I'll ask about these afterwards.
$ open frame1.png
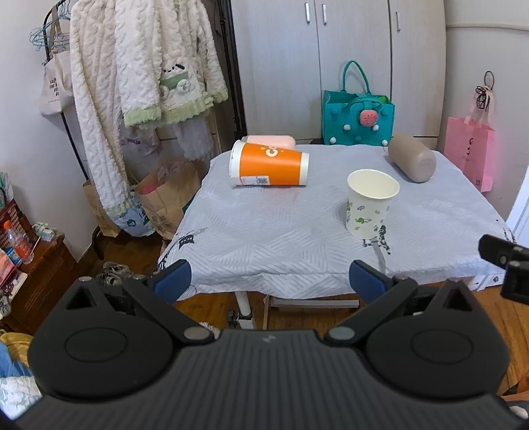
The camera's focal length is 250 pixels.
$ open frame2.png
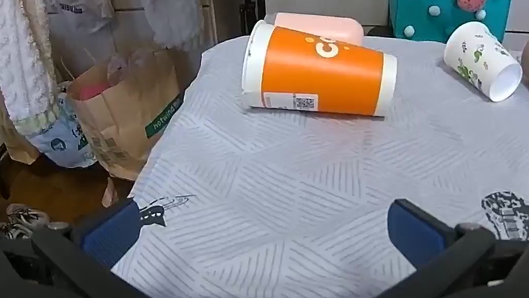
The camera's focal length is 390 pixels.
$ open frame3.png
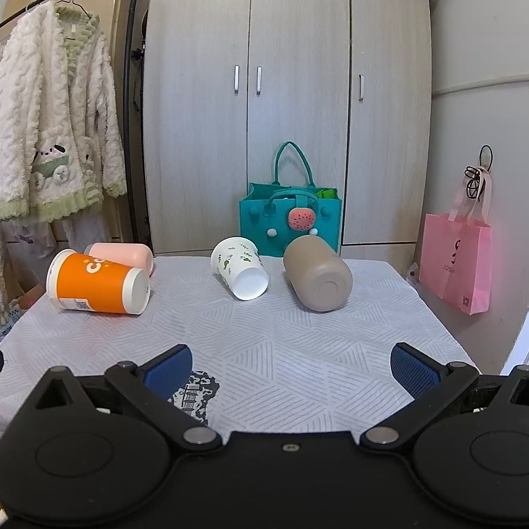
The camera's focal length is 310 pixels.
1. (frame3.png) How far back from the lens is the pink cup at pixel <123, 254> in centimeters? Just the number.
42.8
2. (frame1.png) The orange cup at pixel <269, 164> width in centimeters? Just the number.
7.1
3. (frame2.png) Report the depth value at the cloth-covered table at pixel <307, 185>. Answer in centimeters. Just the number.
29.5
